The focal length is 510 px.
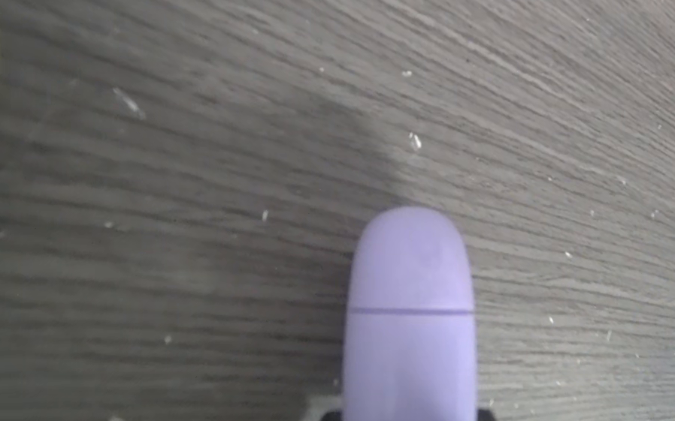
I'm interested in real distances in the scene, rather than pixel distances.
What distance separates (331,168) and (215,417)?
49mm

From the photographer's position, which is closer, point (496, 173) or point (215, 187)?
point (215, 187)

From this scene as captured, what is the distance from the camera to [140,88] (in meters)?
0.089

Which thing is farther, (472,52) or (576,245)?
(576,245)

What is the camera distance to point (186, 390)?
0.097m

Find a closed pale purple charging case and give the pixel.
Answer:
(408, 349)

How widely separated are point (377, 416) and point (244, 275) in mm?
39

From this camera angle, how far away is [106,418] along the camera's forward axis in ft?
0.300

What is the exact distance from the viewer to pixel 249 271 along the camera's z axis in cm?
10.1

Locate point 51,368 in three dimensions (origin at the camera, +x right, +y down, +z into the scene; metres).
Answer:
(-0.043, 0.022, 0.087)

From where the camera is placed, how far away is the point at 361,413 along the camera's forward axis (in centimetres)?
7.3

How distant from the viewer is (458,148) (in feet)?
0.411

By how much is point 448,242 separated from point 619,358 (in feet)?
0.422

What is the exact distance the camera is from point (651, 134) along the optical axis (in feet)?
0.566

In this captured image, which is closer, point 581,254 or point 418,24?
point 418,24

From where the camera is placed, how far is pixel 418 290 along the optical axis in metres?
0.073

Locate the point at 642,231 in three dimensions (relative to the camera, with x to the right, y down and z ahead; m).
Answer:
(0.112, 0.007, 0.172)

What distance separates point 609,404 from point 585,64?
10.7 centimetres
